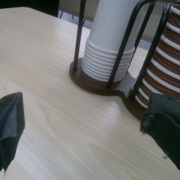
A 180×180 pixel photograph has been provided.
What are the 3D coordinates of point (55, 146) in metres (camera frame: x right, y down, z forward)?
(-0.036, 0.059, 0.167)

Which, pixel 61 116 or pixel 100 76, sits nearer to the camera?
pixel 61 116

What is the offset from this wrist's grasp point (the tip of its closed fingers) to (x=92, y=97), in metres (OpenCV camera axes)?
(0.009, 0.005, 0.133)

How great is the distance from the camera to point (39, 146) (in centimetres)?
16.3

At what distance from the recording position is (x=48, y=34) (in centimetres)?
41.7

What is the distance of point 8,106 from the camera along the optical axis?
7.4 cm

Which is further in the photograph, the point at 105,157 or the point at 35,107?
the point at 35,107

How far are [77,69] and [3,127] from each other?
0.216 m

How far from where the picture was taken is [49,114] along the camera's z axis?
0.201 metres

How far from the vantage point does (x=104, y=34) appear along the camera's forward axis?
8.93 inches

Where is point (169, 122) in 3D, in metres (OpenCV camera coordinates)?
(0.038, 0.016, 0.084)

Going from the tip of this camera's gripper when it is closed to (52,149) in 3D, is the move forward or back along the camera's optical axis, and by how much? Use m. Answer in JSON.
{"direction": "forward", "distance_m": 0.051}

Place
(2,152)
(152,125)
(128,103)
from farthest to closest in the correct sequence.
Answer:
(128,103)
(152,125)
(2,152)

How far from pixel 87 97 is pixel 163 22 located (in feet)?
0.427

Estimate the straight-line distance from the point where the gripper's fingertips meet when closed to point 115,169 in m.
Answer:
0.092

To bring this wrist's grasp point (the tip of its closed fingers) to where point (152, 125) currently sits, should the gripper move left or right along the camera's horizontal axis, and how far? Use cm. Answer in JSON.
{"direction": "right", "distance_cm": 4.0}

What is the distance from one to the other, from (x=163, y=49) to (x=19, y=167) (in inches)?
7.61

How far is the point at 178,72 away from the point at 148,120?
11.3 centimetres

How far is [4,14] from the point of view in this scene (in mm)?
480

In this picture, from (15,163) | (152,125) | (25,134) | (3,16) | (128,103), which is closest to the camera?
(152,125)

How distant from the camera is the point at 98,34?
232 millimetres

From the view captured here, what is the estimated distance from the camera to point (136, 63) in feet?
1.228

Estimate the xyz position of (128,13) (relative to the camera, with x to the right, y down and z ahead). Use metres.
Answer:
(0.047, -0.096, 0.210)

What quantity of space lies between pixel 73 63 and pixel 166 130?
0.224 m

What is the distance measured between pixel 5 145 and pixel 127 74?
9.93 inches

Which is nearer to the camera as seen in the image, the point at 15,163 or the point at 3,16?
the point at 15,163

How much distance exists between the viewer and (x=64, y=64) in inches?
12.19
